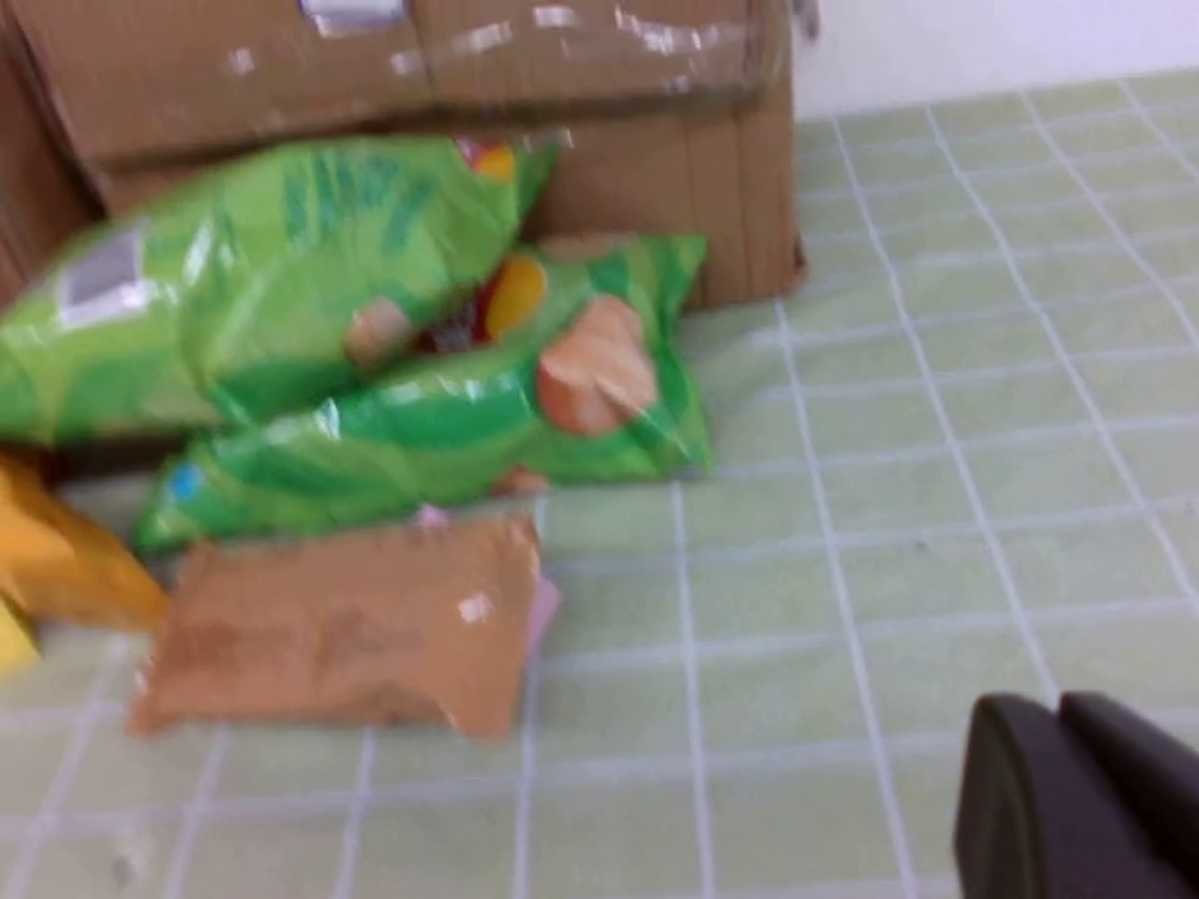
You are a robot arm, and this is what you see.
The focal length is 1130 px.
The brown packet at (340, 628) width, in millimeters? approx. 54 mm
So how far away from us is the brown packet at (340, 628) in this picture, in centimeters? approx. 31.4 cm
